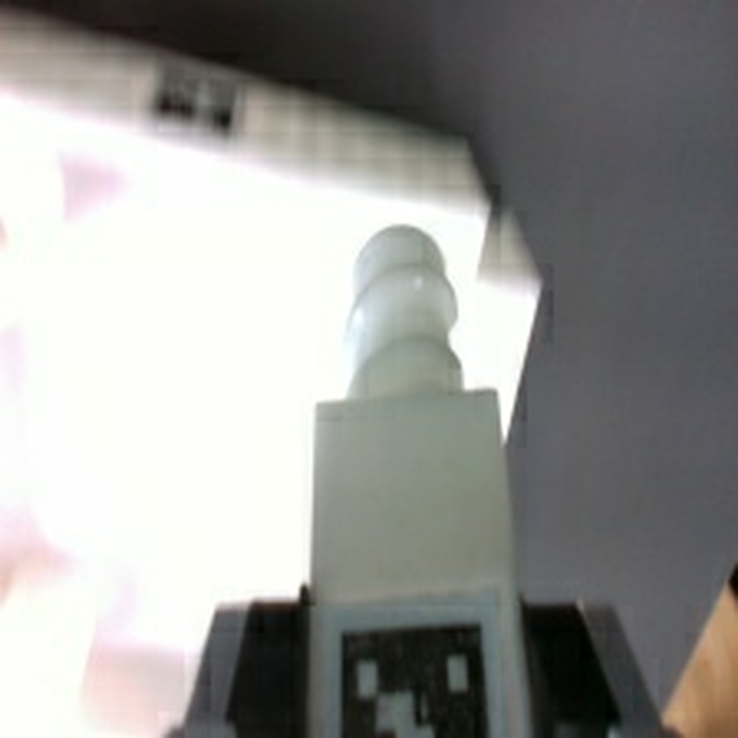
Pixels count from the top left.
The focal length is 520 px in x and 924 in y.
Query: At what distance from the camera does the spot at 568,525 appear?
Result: 225 mm
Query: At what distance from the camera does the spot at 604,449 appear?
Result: 213 mm
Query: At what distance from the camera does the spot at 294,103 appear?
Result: 156 mm
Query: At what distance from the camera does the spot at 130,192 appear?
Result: 161 mm
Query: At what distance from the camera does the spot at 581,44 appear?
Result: 163 mm
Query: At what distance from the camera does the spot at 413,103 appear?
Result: 163 mm
